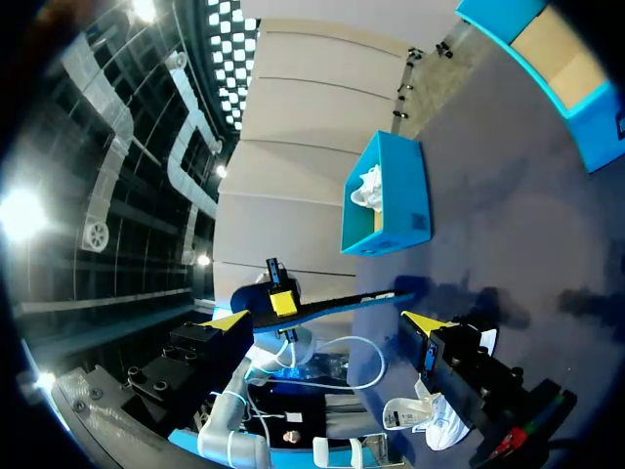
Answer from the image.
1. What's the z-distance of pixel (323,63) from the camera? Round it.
approx. 169 centimetres
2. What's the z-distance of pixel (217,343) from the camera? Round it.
approx. 7 centimetres
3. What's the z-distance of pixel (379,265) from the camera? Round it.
approx. 76 centimetres
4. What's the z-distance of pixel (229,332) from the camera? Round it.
approx. 8 centimetres
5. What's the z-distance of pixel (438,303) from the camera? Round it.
approx. 40 centimetres
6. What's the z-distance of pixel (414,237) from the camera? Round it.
approx. 47 centimetres
